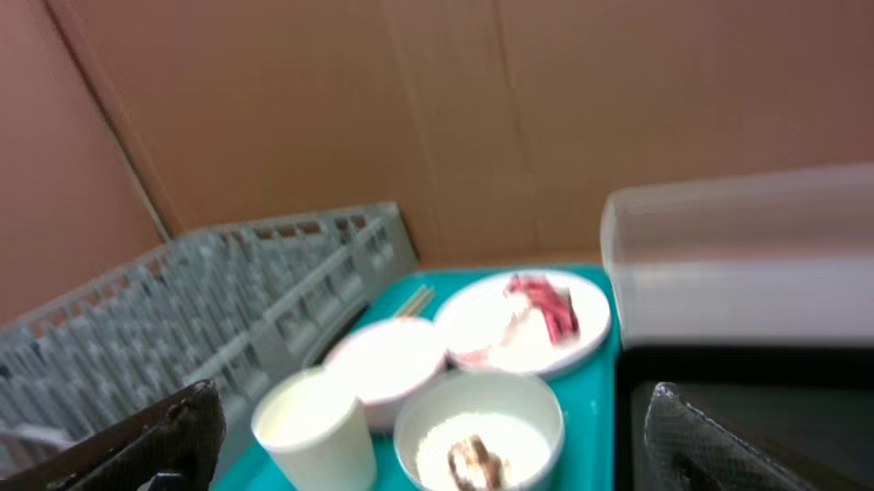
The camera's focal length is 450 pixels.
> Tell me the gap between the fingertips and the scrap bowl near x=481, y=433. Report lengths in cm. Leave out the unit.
28.6
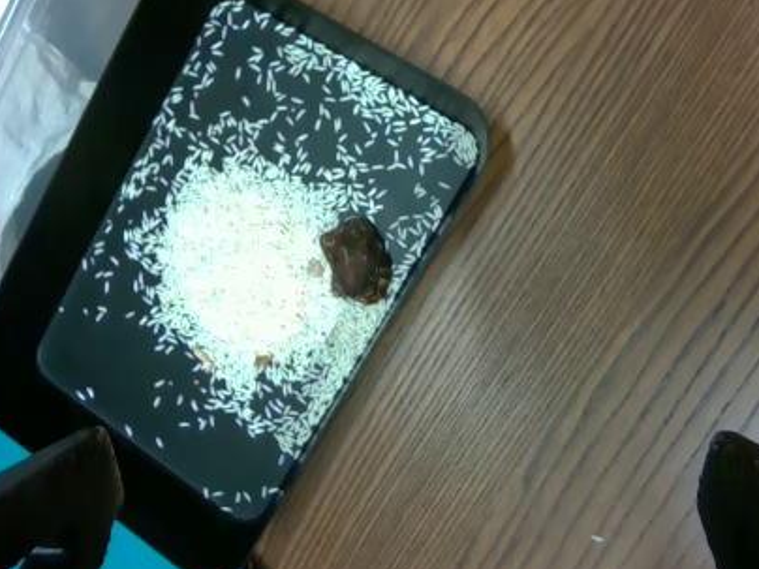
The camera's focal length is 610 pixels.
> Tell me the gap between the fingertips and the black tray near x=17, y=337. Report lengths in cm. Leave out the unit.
33.3
